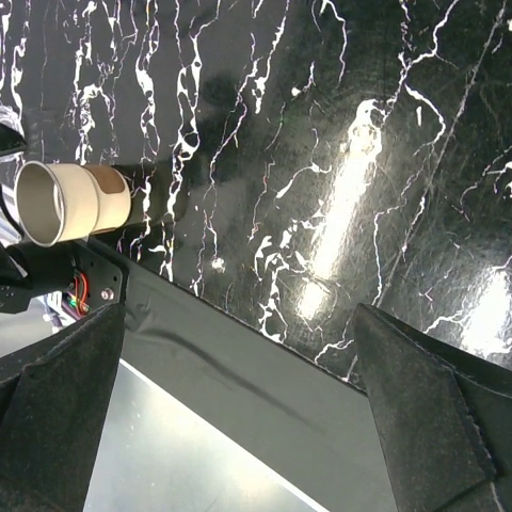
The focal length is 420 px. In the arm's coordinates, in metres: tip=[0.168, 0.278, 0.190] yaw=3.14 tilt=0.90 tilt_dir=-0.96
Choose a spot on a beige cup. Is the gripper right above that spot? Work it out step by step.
Beige cup: pixel (65, 202)
Where the gripper would land: (388, 251)
Offset right in the picture ~ -0.253 m
Offset up in the picture ~ 0.034 m
Picture right, in the arm's axes = (cos(yaw), sin(yaw)) = (cos(3.14), sin(3.14)) = (-1.000, 0.002)
Picture up, in the arm's axes = (-sin(yaw), cos(yaw)) = (-0.002, -1.000)
Move = offset right * picture right + offset up * picture up = -0.253 * (-1.000, 0.002) + 0.034 * (-0.002, -1.000) = (0.253, -0.035) m
New position = tip + move = (0.168, 0.278) + (0.253, -0.035) = (0.421, 0.243) m
Distance to move = sqrt(0.253**2 + (-0.035)**2) = 0.255 m
Lined up (within 0.02 m)? 0.255 >= 0.02, so no
